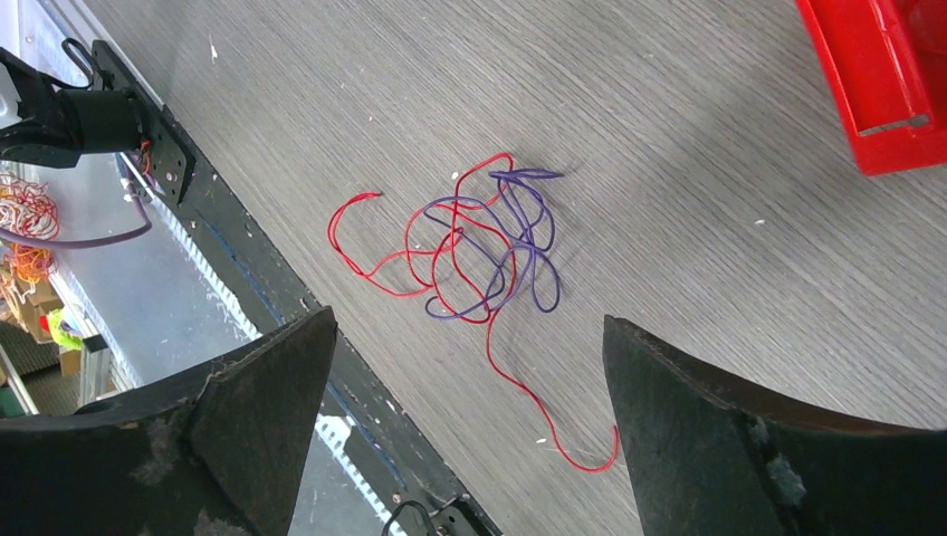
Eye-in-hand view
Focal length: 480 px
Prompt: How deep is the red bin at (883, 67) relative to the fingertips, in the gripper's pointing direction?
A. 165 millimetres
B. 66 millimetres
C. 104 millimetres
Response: B

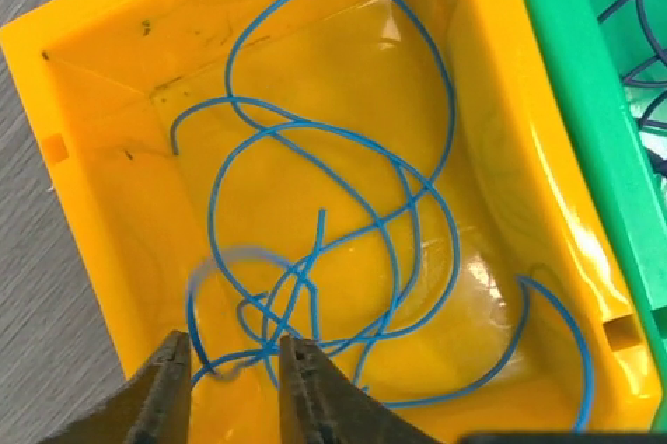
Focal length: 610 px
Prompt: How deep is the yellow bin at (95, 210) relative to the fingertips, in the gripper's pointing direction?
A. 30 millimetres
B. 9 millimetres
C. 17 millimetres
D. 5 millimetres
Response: A

